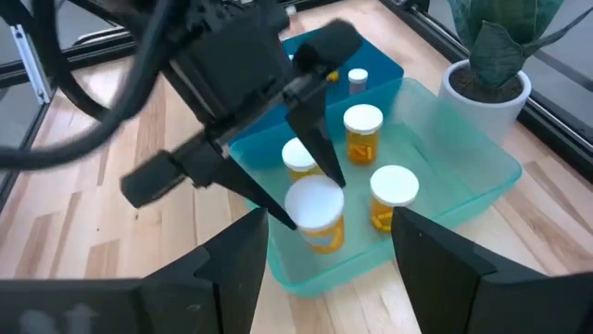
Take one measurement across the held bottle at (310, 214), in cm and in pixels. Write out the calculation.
True span ≈ 3.9 cm
Endpoints: (289, 214), (342, 214)
Apparent span = 342 − 289 = 53 px
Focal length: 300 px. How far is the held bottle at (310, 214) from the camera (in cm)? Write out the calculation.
Depth = focal length × true span / apparent span = 300 × 3.9 / 53 = 22.1 cm
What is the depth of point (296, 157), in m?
0.323
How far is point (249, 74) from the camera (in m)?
0.147
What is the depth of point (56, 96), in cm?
60.8
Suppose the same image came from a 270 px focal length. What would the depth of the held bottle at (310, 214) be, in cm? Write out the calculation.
Depth = focal length × true span / apparent span = 270 × 3.9 / 53 = 19.9 cm
